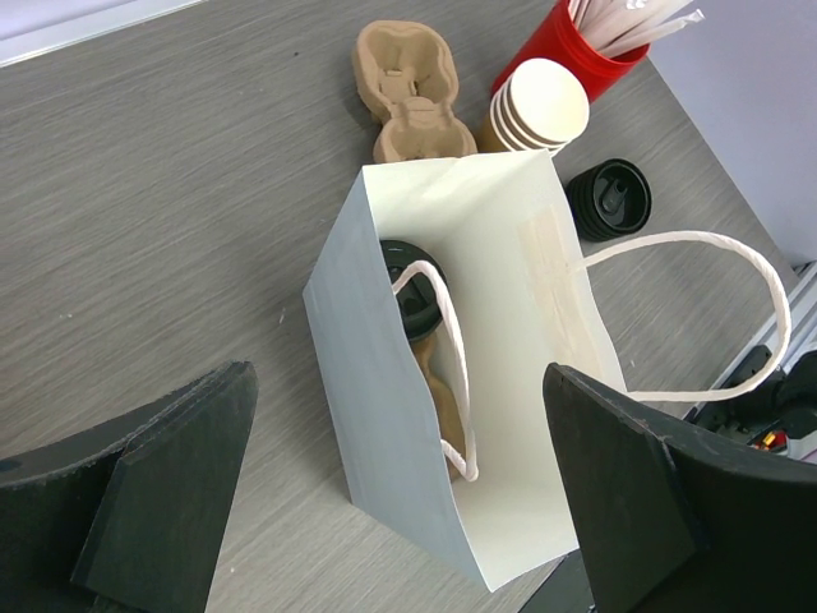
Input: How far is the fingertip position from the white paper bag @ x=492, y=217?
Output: ~22.0cm
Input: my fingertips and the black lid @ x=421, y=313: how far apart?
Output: ~23.5cm
